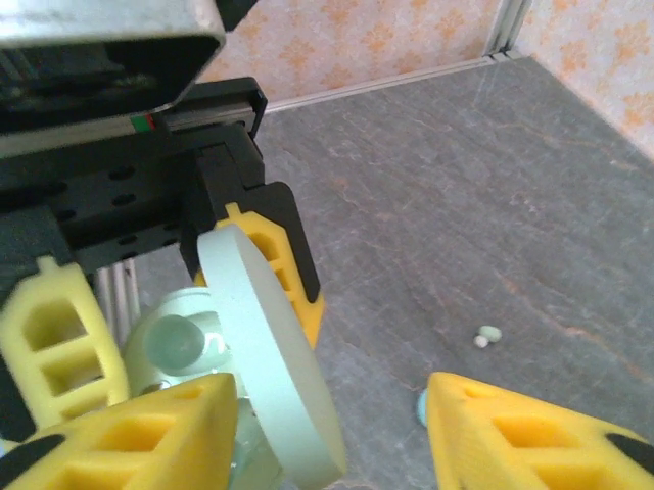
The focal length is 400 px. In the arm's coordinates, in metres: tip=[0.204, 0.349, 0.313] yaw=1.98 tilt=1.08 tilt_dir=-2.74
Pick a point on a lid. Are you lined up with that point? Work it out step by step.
Lid: at (276, 362)
Spot straight below the gripper: (326, 488)
Gap right in the image ~ -0.011 m
Gap up in the image ~ -0.002 m
Image right, in the arm's axes = (cos(yaw), sin(yaw)) = (cos(1.98), sin(1.98)) = (-0.398, 0.917)
Image up, in the arm's axes = (-sin(yaw), cos(yaw)) = (-0.917, -0.398)
Move = gap right * image right + gap up * image up = -0.011 * (-0.398, 0.917) + (-0.002) * (-0.917, -0.398) = (0.006, -0.009) m
Goal = tip + move = (0.204, 0.349) + (0.006, -0.009) = (0.210, 0.340) m
Length of the move = sqrt(0.006**2 + (-0.009)**2) = 0.011 m
Lined up (within 0.02 m)? 0.011 < 0.02, so yes
